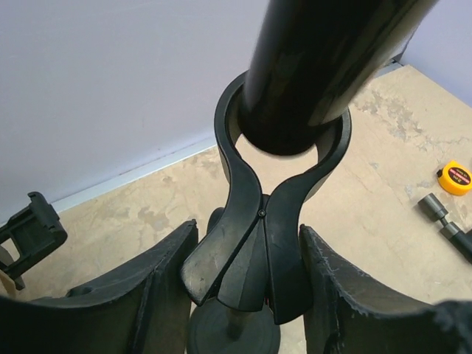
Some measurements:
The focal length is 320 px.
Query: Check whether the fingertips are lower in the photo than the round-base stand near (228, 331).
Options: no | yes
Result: no
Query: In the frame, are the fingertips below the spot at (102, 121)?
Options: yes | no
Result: yes
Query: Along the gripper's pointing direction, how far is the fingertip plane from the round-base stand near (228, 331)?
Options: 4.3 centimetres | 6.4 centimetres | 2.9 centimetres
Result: 2.9 centimetres
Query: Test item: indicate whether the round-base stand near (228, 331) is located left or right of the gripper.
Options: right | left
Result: left
